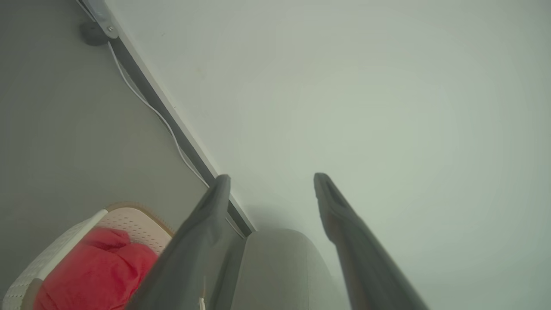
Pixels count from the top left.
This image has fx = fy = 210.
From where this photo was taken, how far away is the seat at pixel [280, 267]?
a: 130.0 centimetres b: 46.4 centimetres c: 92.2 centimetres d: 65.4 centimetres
d
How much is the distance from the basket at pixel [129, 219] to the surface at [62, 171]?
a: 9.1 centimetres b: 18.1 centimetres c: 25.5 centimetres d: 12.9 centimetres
b
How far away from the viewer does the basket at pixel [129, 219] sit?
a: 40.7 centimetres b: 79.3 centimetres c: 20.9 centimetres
a
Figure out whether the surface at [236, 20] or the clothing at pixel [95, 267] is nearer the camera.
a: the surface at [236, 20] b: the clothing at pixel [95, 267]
b
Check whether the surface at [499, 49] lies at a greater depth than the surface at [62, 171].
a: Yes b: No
a
